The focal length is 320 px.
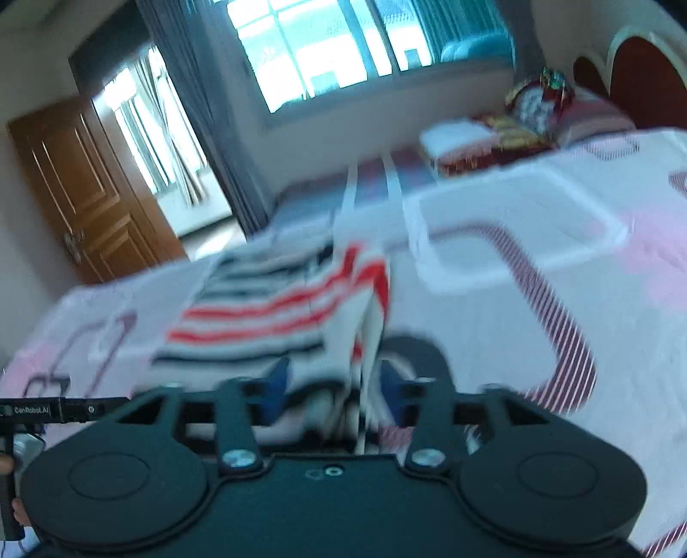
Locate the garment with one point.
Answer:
[275, 318]

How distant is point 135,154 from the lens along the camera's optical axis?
9.760 feet

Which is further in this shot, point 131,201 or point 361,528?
point 131,201

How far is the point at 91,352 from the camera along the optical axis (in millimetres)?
450

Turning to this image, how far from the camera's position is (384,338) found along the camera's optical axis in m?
0.27

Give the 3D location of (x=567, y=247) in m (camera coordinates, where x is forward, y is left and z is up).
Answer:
(0.274, -0.240, 0.049)

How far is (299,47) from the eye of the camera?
1487 mm

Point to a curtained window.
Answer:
[344,52]

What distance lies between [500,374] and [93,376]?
21.60 inches

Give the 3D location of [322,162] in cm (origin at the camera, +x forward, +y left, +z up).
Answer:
(183.4, 11.5, 80.1)

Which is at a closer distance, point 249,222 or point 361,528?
point 361,528

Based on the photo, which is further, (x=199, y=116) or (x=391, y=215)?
(x=199, y=116)

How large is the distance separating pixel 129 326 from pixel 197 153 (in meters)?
3.49

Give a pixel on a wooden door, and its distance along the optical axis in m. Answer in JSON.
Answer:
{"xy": [82, 189], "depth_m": 1.482}

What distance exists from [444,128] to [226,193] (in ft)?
4.40

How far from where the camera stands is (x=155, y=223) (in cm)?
212.7

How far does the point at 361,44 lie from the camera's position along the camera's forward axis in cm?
146.7

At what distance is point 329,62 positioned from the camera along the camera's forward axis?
5.092 feet

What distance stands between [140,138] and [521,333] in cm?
420.7

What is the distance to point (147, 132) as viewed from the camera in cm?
292.9
